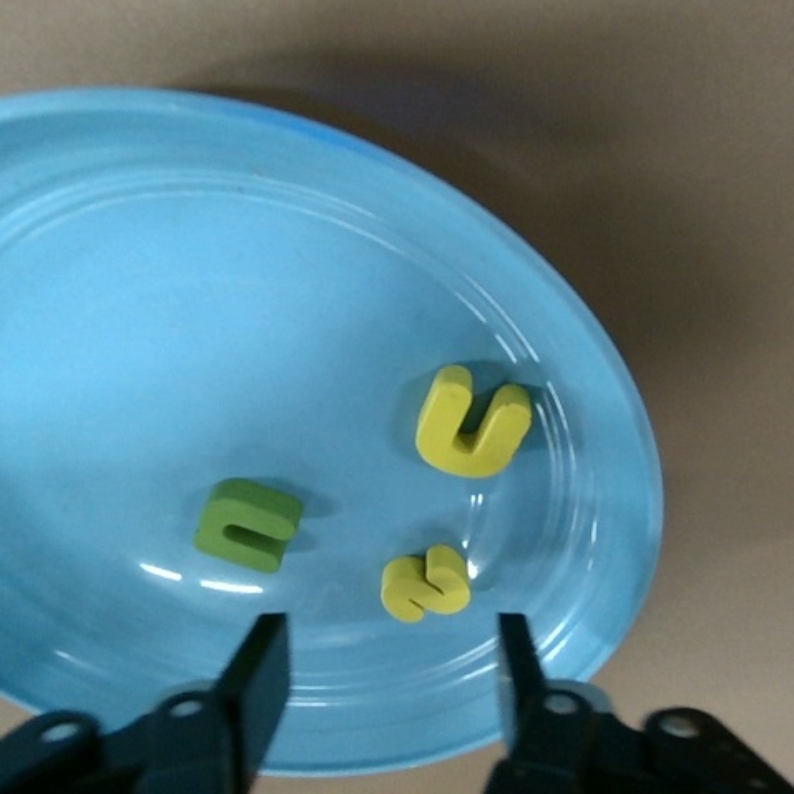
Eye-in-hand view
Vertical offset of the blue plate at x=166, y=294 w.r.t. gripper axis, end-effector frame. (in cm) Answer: Up: 8.7 centimeters.
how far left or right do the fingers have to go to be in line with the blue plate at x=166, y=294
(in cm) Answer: Left: 4.6 centimeters.
